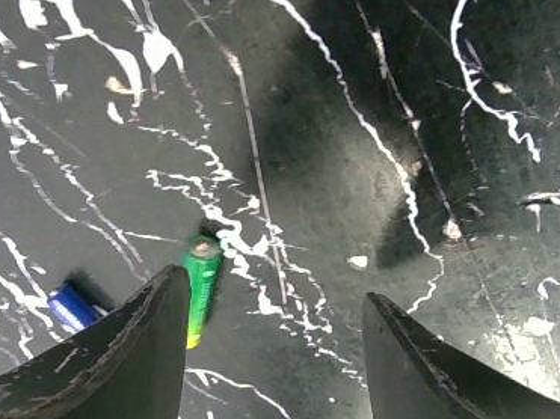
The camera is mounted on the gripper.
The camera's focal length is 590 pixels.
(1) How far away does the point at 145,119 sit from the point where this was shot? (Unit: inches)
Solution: 6.1
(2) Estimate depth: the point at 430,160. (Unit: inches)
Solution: 5.3
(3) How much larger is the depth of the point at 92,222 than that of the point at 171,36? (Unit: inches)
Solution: 1.8
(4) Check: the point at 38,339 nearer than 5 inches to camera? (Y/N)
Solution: N
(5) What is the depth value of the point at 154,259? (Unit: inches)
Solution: 7.3
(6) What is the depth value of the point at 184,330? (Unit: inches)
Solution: 5.8
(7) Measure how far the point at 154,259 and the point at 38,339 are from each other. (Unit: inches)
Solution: 3.4
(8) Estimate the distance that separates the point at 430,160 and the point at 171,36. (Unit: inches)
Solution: 2.6
